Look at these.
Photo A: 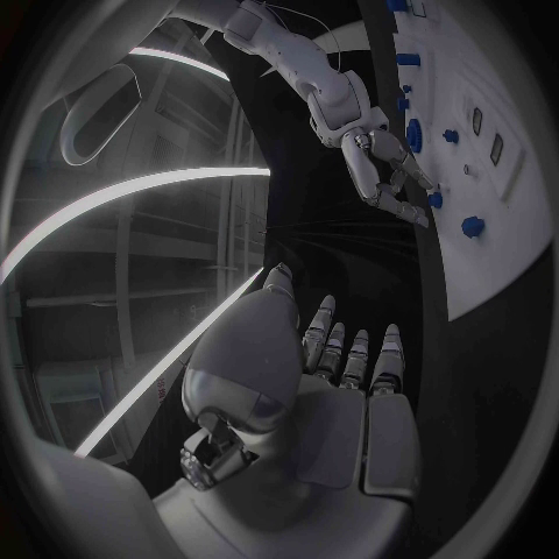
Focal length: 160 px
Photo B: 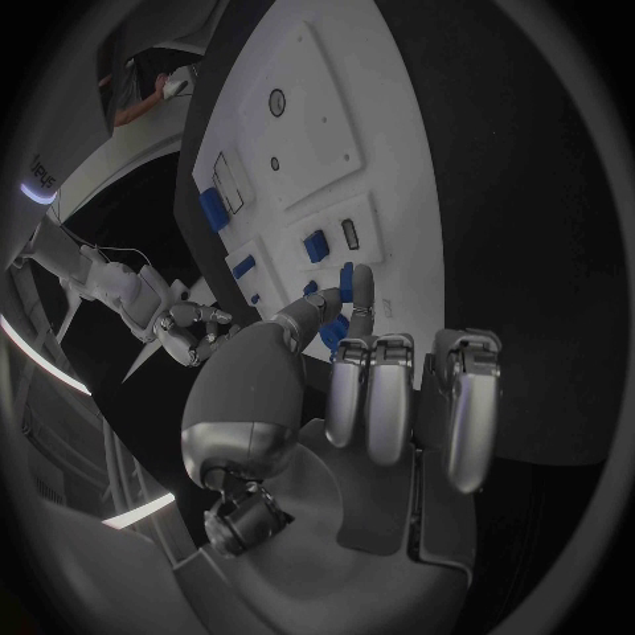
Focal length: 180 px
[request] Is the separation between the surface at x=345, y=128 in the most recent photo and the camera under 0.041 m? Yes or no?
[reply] no
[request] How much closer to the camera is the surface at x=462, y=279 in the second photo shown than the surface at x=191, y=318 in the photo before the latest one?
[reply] 2.01 m
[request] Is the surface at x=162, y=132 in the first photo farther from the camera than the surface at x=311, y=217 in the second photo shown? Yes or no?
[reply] yes
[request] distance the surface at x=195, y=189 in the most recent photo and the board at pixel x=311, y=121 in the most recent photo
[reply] approx. 0.36 m
